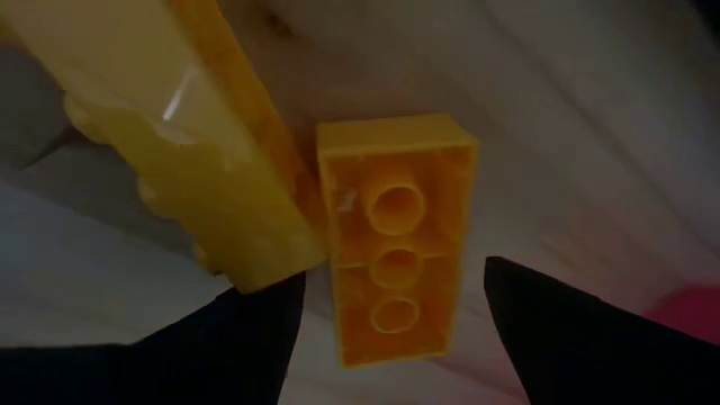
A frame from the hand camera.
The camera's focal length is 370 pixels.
Suppose a caption reads 'the orange brick at (394,242) appears on the right side of the long yellow brick at (225,169)'. Is the caption in error? Answer in JSON. -> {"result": "no"}
If the photo is revealed on screen with a downward wipe, which of the orange brick at (394,242) or the long yellow brick at (225,169) shows up first? Answer in JSON. -> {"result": "the long yellow brick"}
Which would a vertical shutter slit moving right-to-left across the frame expose last, the long yellow brick at (225,169) or the orange brick at (394,242)? Answer in JSON. -> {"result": "the long yellow brick"}
